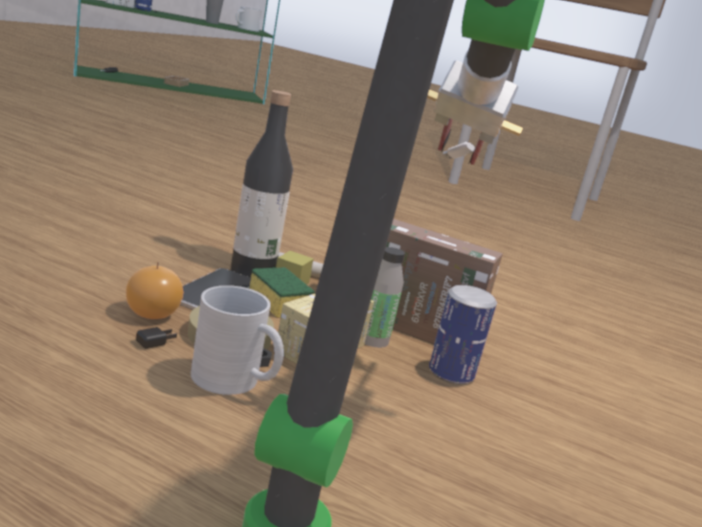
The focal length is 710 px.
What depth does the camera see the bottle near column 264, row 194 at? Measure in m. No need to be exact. The camera is 1.11 m from the bottle near column 264, row 194.
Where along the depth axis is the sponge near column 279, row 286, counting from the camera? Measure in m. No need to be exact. That's 1.05 m.
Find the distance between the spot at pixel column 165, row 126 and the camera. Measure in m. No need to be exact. 2.12 m.
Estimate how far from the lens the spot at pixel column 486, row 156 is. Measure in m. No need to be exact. I'd estimate 2.49 m.
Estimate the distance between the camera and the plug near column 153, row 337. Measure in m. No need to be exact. Around 0.88 m.
